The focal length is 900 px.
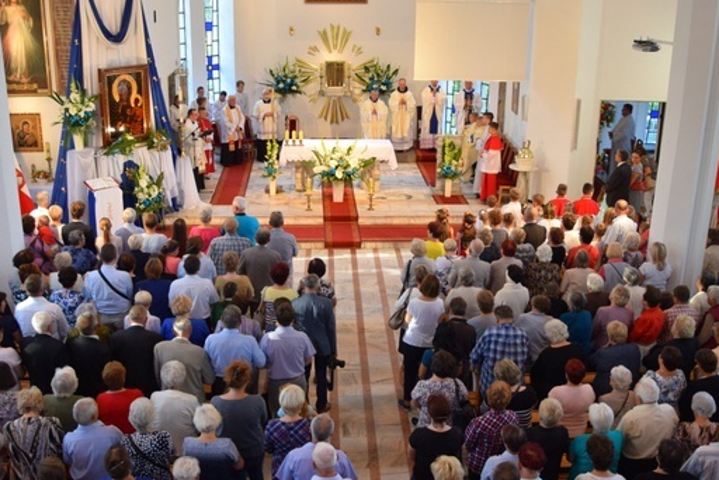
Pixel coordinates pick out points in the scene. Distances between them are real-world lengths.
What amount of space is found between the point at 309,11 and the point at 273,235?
1321 centimetres

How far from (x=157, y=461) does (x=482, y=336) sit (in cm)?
272

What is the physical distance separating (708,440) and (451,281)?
3194mm

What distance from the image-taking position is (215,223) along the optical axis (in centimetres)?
1502

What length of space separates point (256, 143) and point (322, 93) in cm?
224

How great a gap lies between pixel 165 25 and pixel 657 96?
9145 millimetres

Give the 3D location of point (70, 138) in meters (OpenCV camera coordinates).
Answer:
(-4.48, -1.58, 13.92)

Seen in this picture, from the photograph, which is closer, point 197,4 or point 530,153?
point 530,153

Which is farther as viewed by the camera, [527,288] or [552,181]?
[552,181]

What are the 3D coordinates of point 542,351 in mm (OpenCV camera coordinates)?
(1388, 846, 6809)

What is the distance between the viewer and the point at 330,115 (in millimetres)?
21738

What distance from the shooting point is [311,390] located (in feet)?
29.7

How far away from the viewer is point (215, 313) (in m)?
7.86

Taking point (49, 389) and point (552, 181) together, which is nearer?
point (49, 389)

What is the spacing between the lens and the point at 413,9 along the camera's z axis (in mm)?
21504

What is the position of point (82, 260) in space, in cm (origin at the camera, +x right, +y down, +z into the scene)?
(-266, 20, 861)

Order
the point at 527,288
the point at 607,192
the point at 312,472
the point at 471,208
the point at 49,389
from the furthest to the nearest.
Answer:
the point at 471,208 > the point at 607,192 > the point at 527,288 > the point at 49,389 > the point at 312,472

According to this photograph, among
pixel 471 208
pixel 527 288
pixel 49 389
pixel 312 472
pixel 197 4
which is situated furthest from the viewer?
pixel 197 4

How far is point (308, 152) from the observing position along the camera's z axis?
16.7 meters

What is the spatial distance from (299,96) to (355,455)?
588 inches

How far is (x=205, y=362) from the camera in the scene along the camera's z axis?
22.0ft

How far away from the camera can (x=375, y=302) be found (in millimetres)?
11921

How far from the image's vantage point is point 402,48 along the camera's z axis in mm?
21735
